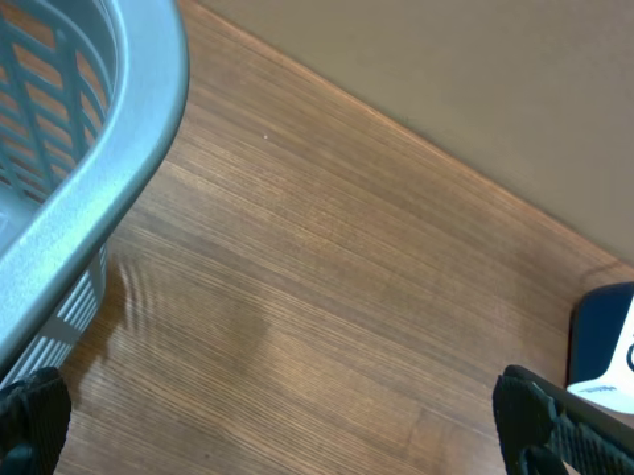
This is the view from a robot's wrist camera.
Question: The basket at (124, 157) and the point at (151, 401): which of them is farther from the lens? Tell me briefly.
Answer: The point at (151, 401) is farther.

Question: is the point at (123, 281) nearer to camera compared to the point at (593, 151)
Yes or no?
Answer: yes

Question: is the point at (139, 310) behind the point at (616, 189) depth-wise
Yes or no?
Answer: no

Question: distance from camera to the point at (272, 73) in cm? Tell me briefly.
Answer: It's about 47.6 centimetres away.

Question: What's the camera's distance to the point at (447, 246) in cm? Tell me briefly.
Answer: Approximately 47.6 centimetres.

Question: So how far is the point at (447, 246) from the basket at (124, 157) in cm? Tell me briefly.
Answer: The distance is about 41.6 centimetres.

